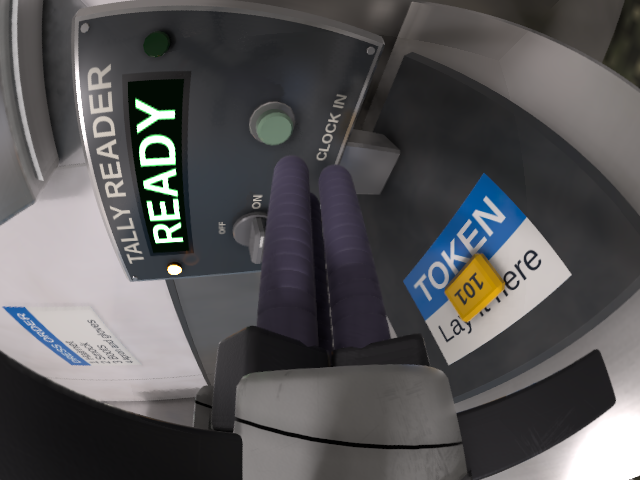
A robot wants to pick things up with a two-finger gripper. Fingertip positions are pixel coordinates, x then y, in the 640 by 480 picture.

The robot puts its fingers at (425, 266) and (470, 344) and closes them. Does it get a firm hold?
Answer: No

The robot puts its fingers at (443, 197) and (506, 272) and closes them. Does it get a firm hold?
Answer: No

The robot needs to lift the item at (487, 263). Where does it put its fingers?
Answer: [[455, 259], [496, 316]]

